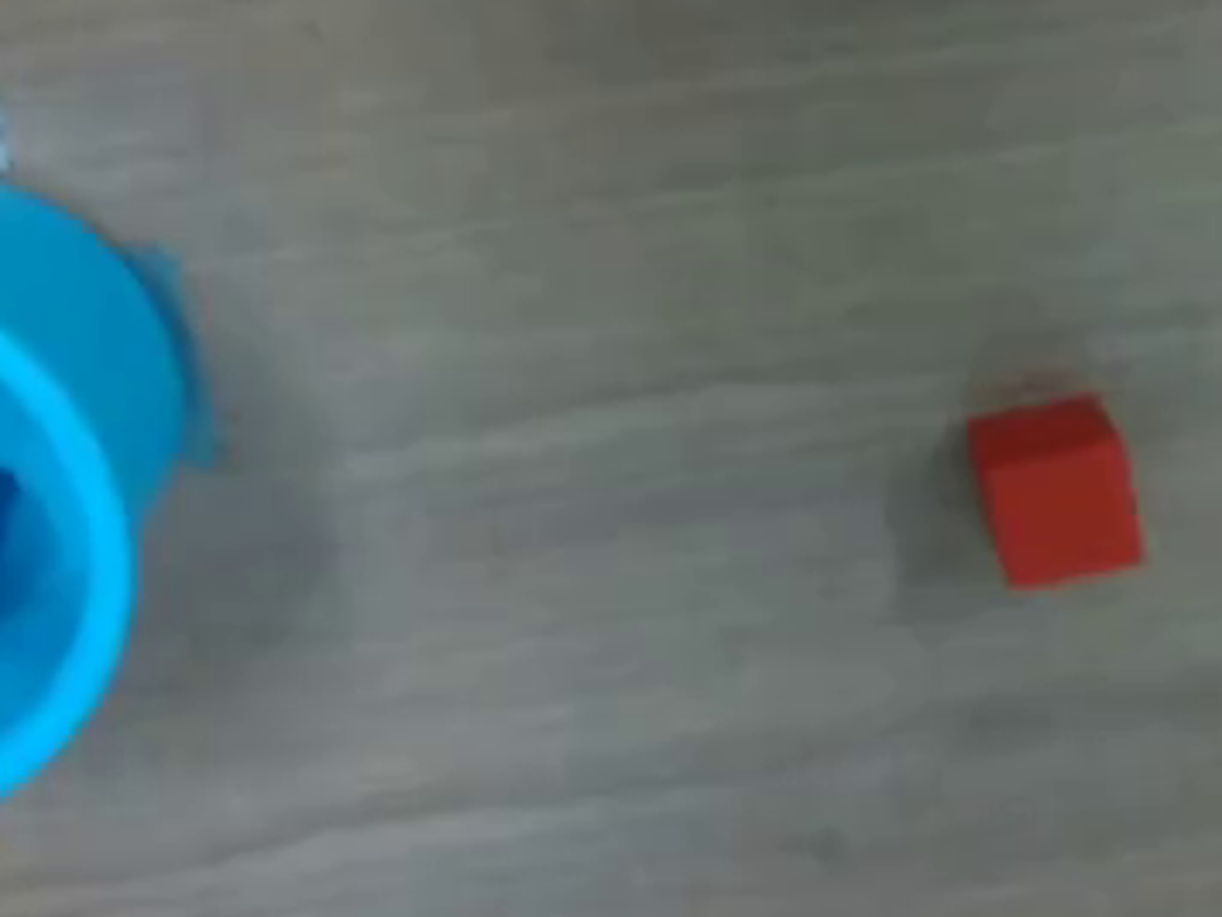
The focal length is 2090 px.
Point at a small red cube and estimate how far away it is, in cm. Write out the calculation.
Position in the image: (1052, 465)
Endpoints: (1038, 407), (1078, 577)
Apparent size = sqrt((1078 - 1038)**2 + (577 - 407)**2) = 175 px
True size ~ 3.3 cm
Distance = focal length * true size / apparent size = 2090 * 3.3 / 175 = 39.4 cm
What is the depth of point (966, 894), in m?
0.43
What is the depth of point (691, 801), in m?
0.42
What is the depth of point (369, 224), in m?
0.38
